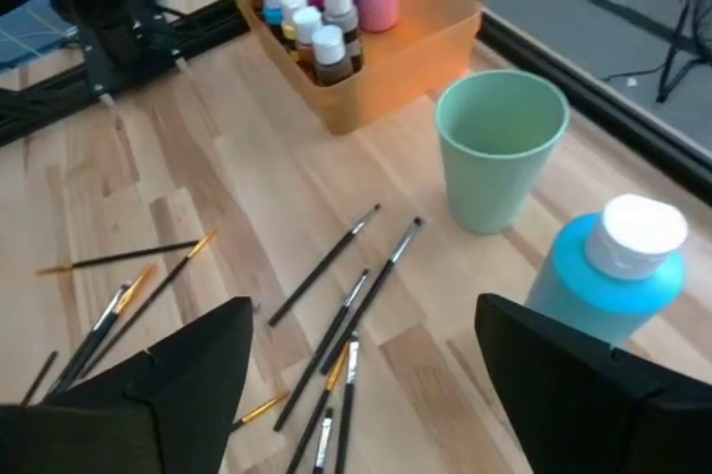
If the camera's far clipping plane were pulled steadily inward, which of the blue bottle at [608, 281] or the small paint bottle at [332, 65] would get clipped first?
The small paint bottle.
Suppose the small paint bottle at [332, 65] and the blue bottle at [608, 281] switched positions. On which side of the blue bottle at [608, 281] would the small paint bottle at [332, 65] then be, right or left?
Right.
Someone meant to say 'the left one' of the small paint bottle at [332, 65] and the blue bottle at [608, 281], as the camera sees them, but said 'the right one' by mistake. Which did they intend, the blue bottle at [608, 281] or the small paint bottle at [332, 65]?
The small paint bottle.
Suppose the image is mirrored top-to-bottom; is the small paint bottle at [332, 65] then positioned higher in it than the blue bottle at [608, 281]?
No.
